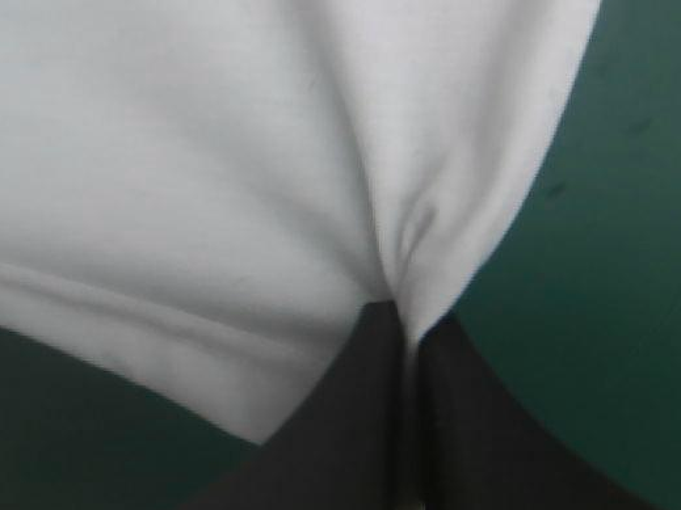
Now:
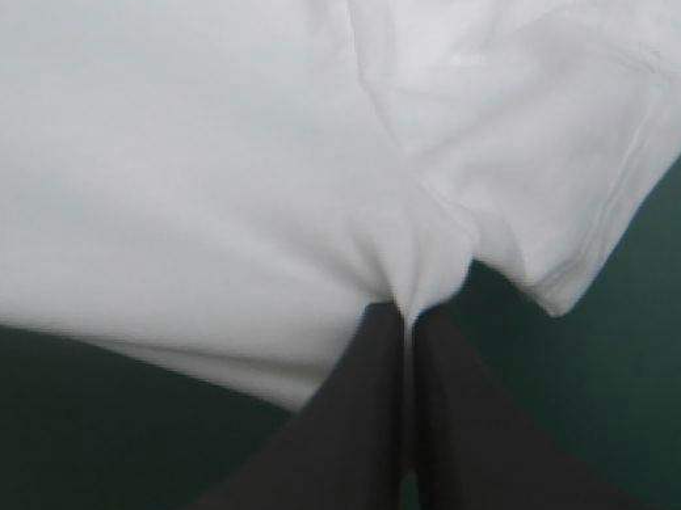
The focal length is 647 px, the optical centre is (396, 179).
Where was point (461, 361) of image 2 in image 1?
on the gripper
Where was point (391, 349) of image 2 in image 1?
on the gripper
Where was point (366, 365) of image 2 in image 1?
on the gripper
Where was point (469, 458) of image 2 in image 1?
on the gripper
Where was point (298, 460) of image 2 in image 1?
on the gripper
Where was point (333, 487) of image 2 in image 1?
on the gripper
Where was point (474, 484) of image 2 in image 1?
on the gripper
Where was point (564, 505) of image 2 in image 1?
on the gripper
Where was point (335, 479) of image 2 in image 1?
on the gripper
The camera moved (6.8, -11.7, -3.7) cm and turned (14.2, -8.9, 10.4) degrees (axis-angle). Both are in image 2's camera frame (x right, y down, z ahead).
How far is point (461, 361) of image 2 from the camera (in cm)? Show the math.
Same point in image 1: it moves with the camera, so can't triangulate
Depth ≈ 9.5 cm
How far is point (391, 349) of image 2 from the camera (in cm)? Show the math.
Same point in image 1: it moves with the camera, so can't triangulate
Depth ≈ 10.0 cm
